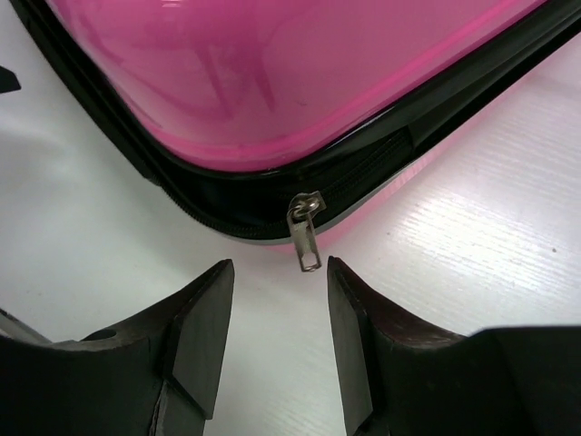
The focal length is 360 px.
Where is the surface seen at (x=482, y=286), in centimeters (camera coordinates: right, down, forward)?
(13.9, 4.8, 26.0)

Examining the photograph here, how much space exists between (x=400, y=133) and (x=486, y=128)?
154mm

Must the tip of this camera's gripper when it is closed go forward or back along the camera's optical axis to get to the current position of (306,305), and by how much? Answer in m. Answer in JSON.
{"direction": "forward", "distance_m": 0.127}

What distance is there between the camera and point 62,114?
0.35m

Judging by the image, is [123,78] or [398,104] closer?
[123,78]

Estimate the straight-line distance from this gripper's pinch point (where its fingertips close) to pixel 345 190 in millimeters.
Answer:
58

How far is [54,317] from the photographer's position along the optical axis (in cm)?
30.3

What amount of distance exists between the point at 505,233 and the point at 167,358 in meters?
0.27

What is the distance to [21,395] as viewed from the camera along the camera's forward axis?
4.0 centimetres

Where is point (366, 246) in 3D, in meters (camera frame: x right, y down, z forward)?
(0.057, 0.020, 0.279)

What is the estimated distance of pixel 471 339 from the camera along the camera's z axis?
3.7cm

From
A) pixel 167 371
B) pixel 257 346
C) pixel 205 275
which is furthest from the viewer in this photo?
pixel 257 346

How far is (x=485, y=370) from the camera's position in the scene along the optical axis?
0.04 metres

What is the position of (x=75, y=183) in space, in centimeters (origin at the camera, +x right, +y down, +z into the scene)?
(-20.0, -3.4, 32.9)

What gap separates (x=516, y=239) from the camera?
0.26 metres

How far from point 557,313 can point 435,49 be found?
0.21 m

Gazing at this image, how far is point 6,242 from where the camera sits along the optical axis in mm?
326

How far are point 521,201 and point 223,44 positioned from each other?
254mm

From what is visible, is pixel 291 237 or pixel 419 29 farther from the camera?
pixel 291 237

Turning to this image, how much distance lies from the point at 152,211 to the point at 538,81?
34.0cm

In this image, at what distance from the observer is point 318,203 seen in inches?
6.88

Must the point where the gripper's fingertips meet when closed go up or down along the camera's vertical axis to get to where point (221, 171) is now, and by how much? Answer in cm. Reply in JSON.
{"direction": "up", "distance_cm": 4.2}

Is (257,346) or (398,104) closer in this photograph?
(398,104)

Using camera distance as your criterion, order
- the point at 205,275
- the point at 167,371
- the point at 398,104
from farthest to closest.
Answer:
the point at 398,104 > the point at 205,275 > the point at 167,371

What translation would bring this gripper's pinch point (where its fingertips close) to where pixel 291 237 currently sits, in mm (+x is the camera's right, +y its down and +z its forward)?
(5, -11, 32)

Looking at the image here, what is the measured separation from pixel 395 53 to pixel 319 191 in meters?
0.07

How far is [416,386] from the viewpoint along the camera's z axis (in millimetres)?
51
